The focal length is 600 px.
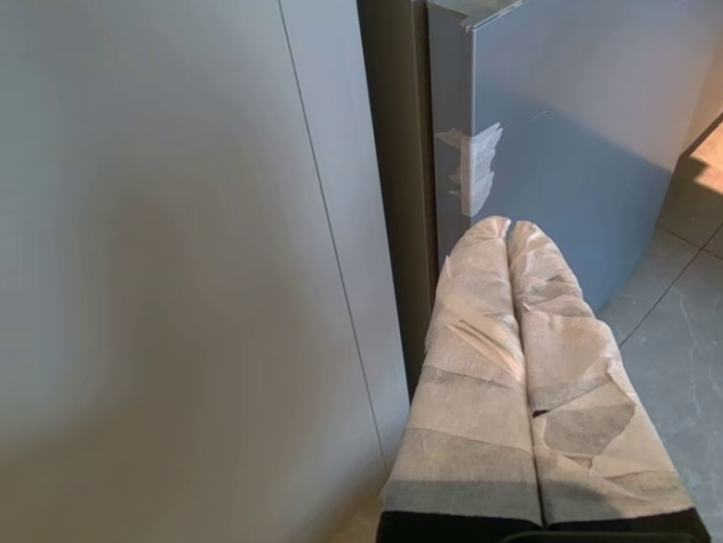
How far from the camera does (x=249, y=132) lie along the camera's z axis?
451 millimetres

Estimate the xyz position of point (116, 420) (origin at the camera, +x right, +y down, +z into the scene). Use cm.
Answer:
(-18.6, 11.4, 50.1)

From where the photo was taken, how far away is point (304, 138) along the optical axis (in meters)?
0.492

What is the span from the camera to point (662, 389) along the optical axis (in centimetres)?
106.0

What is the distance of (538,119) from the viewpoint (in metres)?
0.572

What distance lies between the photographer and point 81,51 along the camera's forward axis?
1.132 ft

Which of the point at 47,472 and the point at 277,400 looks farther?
the point at 277,400

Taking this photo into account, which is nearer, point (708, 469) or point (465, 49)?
point (465, 49)

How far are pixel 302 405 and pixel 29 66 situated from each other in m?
0.453

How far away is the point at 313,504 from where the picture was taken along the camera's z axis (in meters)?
0.853

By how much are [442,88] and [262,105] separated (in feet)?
0.503

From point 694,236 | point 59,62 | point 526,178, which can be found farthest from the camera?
point 694,236

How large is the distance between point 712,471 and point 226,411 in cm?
82.0

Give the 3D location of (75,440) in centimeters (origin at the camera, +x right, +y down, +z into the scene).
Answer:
(-20.7, 12.4, 48.2)

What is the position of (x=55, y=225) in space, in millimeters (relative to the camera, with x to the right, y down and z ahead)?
(-176, -27, 385)

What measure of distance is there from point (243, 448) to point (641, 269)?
0.951 m

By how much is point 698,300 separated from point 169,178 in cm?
111.4

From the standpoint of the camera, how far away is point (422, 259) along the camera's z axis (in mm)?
690

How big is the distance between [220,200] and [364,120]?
14.6 cm

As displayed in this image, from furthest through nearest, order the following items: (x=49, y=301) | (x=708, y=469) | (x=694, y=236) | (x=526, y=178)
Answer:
1. (x=694, y=236)
2. (x=708, y=469)
3. (x=526, y=178)
4. (x=49, y=301)

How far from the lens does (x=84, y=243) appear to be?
0.405m

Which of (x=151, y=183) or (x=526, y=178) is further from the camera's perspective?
(x=526, y=178)

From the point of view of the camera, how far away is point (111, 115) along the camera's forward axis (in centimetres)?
37.4
